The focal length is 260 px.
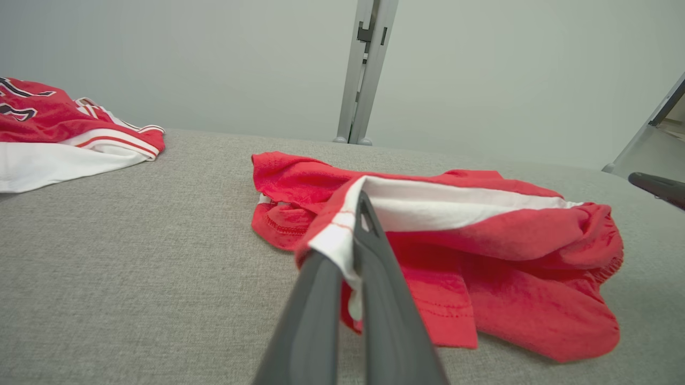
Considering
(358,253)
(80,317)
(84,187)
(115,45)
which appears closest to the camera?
(358,253)

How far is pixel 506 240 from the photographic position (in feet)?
0.425

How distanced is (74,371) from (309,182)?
0.584 feet

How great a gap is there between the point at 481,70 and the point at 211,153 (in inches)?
25.20

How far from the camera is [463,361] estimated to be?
0.156 meters

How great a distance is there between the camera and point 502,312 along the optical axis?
0.169 metres

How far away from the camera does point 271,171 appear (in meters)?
0.221

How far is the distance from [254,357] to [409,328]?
0.405 ft

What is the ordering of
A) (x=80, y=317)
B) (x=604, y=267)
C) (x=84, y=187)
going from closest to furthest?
(x=80, y=317)
(x=604, y=267)
(x=84, y=187)

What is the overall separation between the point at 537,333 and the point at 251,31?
61.1cm

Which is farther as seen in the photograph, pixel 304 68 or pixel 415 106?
pixel 415 106

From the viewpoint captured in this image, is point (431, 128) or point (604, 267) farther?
point (431, 128)

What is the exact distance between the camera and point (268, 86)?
57.8 centimetres

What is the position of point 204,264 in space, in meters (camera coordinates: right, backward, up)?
(-0.095, -0.178, -0.055)

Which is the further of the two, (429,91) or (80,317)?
(429,91)

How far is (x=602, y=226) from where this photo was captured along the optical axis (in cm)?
18.7

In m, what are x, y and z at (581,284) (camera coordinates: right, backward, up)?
(0.173, -0.180, -0.072)

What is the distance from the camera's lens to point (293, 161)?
22.6 cm

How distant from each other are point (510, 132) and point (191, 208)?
0.836m

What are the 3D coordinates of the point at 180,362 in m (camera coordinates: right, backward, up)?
(-0.086, -0.133, -0.094)

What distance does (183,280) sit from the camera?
0.547 ft

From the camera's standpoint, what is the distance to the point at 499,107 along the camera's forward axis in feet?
2.282

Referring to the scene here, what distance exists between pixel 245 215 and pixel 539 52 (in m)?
0.776
